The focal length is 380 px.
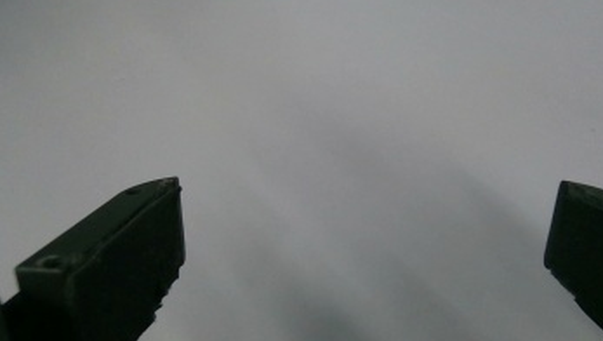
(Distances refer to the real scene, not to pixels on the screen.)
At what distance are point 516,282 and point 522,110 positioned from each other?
0.077 meters

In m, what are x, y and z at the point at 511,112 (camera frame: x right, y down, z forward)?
(0.092, -0.026, 0.159)

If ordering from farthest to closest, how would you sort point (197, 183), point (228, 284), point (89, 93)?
point (89, 93) → point (197, 183) → point (228, 284)

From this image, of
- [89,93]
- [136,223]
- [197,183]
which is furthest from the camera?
[89,93]

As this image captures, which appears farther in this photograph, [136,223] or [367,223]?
[367,223]

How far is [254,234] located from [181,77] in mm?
96

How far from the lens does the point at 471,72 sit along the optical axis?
0.569 feet

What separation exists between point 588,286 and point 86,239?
98 mm

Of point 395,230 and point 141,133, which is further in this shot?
point 141,133

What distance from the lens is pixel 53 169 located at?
0.567 feet

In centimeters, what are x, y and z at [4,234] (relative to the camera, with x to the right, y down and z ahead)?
(-11.9, 2.5, 15.9)

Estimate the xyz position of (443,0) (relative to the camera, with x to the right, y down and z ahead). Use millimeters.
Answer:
(79, -94, 202)

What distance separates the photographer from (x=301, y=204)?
149 millimetres

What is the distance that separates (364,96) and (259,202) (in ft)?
0.226

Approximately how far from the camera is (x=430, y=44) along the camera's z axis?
186 mm

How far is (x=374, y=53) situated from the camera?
0.614 ft

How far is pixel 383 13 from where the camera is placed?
20.3cm

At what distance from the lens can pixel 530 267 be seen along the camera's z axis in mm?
125

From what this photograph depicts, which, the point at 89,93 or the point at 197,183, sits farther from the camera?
the point at 89,93

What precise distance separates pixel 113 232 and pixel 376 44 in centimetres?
16.0

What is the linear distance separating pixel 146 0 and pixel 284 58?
10.4 centimetres

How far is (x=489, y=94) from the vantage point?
0.165 m

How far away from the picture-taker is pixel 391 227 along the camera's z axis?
0.457 feet
